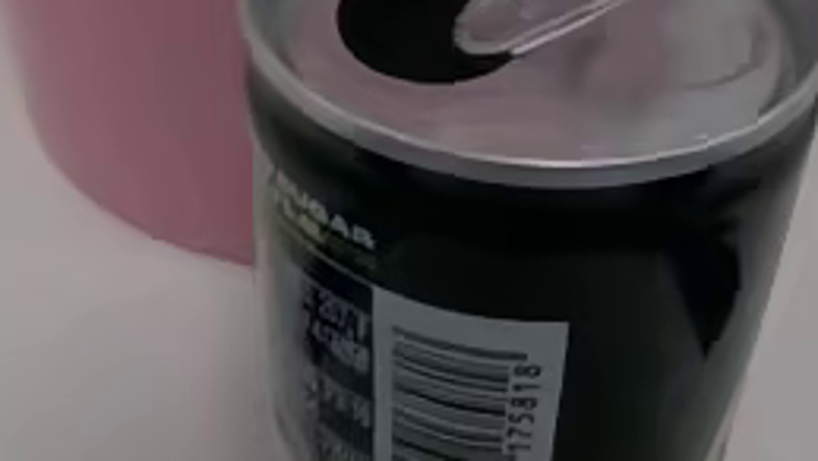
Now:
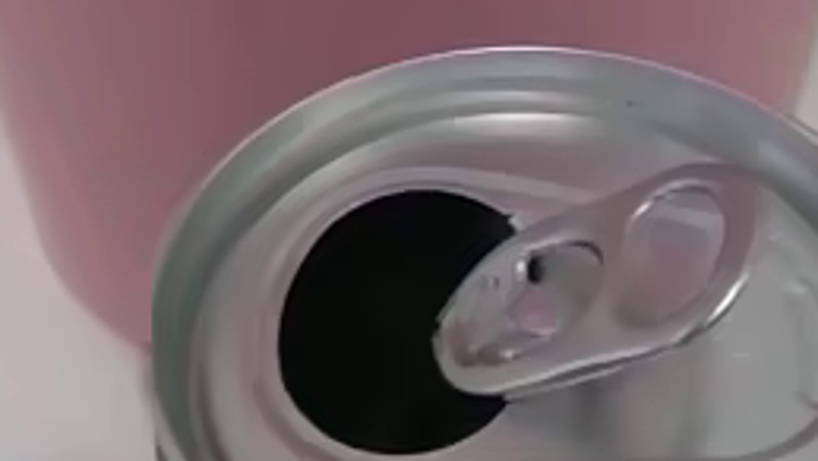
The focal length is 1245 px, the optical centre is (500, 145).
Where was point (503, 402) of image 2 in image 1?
[509, 56]
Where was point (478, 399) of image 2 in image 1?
[489, 57]
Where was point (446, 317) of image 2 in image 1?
[462, 17]
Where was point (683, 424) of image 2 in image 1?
[642, 67]
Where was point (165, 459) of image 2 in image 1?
[266, 83]
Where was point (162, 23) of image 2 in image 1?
out of view
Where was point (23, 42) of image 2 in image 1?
out of view
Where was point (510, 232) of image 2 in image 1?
out of view
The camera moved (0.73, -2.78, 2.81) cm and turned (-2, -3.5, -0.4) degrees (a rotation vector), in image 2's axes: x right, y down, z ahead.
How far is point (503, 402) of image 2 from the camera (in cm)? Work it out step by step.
Same point in image 1: (509, 56)
Lens distortion: small
Corrected for the turn = (509, 56) rotated by (2, 3.5, 0.4) degrees = (586, 12)
Parallax in y = 12 - 402 = -390 px
Pixels from centre = 12 - 145 = -133 px
Depth = (focal length · move down - pixels from centre · move ahead) / parallax = (1245 · (-2.78) - (-133) · 2.81) / (-390) = (-3461.1 - (-373.73)) / (-390) = -3087.37 / (-390) = 7.9 cm
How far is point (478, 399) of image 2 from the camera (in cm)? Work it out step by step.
Same point in image 1: (489, 57)
Lens distortion: small
Corrected for the turn = (489, 57) rotated by (2, 3.5, 0.4) degrees = (566, 13)
Parallax in y = 13 - 399 = -386 px
Pixels from centre = 13 - 145 = -132 px
Depth = (focal length · move down - pixels from centre · move ahead) / parallax = (1245 · (-2.78) - (-132) · 2.81) / (-386) = (-3461.1 - (-370.92)) / (-386) = -3090.18 / (-386) = 8.0 cm
